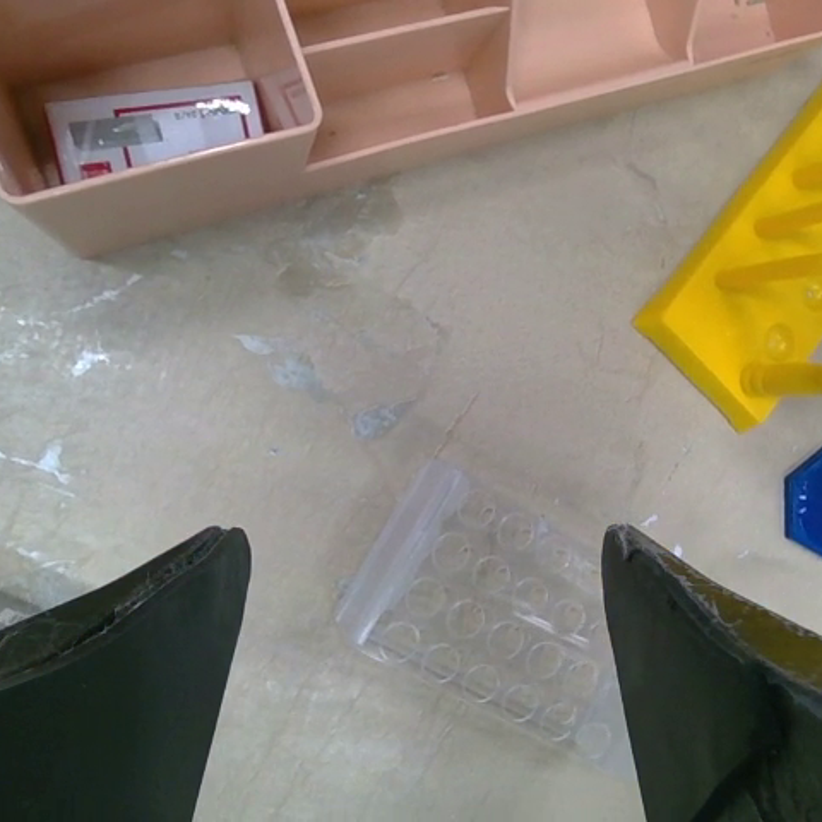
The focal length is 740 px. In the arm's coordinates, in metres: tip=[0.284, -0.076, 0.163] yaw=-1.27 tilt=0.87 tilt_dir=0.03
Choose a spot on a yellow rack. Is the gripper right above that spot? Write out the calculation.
Yellow rack: pixel (745, 309)
Spot straight below the gripper: (321, 478)
Error right in the image ≈ 0.187 m
Error up in the image ≈ 0.074 m
Image right, in the arm's axes = (cos(yaw), sin(yaw)) = (cos(-1.27), sin(-1.27)) = (0.296, -0.955)
Image up, in the arm's axes = (-sin(yaw), cos(yaw)) = (0.955, 0.296)
Move = error right * image right + error up * image up = 0.187 * (0.296, -0.955) + 0.074 * (0.955, 0.296) = (0.126, -0.157) m
New position = tip + move = (0.284, -0.076) + (0.126, -0.157) = (0.410, -0.233) m
Distance to move = sqrt(0.126^2 + (-0.157)^2) = 0.201 m
Lined up (within 0.02 m)? 0.201 >= 0.02, so no
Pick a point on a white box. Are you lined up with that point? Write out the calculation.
White box: pixel (120, 132)
Spot straight below the gripper: (321, 478)
Error right in the image ≈ -0.072 m
Error up in the image ≈ 0.120 m
Image right, in the arm's axes = (cos(yaw), sin(yaw)) = (cos(-1.27), sin(-1.27)) = (0.296, -0.955)
Image up, in the arm's axes = (-sin(yaw), cos(yaw)) = (0.955, 0.296)
Move = error right * image right + error up * image up = -0.072 * (0.296, -0.955) + 0.120 * (0.955, 0.296) = (0.093, 0.104) m
New position = tip + move = (0.284, -0.076) + (0.093, 0.104) = (0.377, 0.028) m
Distance to move = sqrt(0.093^2 + 0.104^2) = 0.140 m
Lined up (within 0.02 m)? 0.140 >= 0.02, so no
